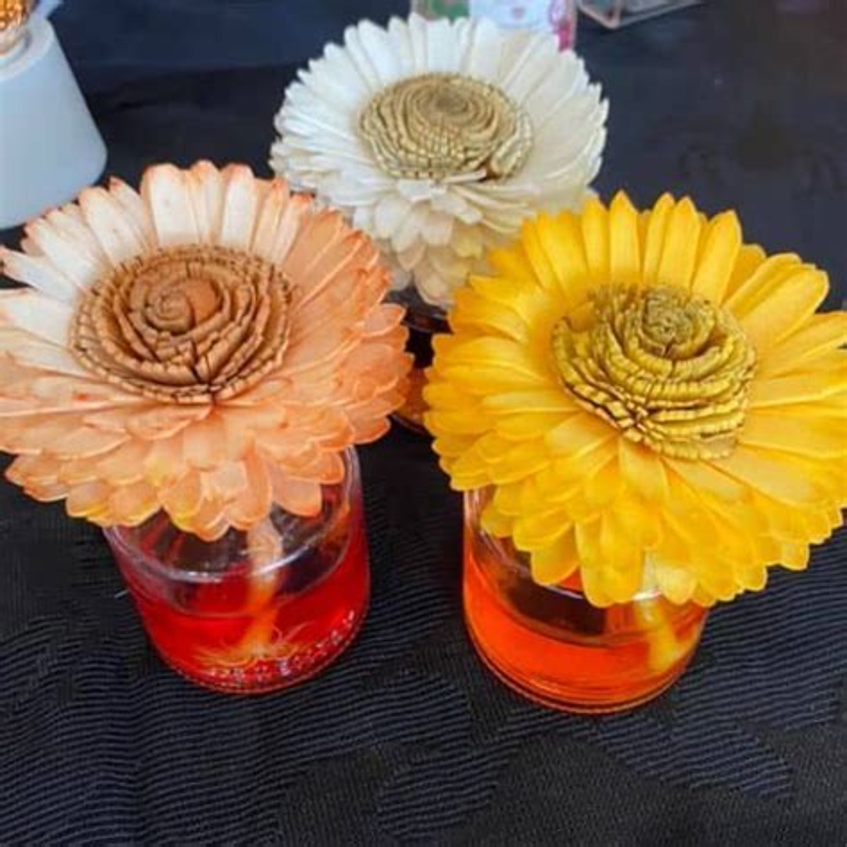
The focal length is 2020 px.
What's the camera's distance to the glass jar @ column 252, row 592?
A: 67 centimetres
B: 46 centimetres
B
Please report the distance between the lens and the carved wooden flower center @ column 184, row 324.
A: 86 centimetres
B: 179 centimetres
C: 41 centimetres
C
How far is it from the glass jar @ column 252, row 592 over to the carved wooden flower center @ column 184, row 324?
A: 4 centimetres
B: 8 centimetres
B
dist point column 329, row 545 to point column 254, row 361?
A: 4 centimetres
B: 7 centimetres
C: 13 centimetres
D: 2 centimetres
B
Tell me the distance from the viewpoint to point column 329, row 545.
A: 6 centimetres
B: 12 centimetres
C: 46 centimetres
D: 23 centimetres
C
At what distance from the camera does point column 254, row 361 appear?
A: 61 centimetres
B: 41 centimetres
B
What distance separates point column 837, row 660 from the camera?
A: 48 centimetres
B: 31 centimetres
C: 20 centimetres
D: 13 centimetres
A
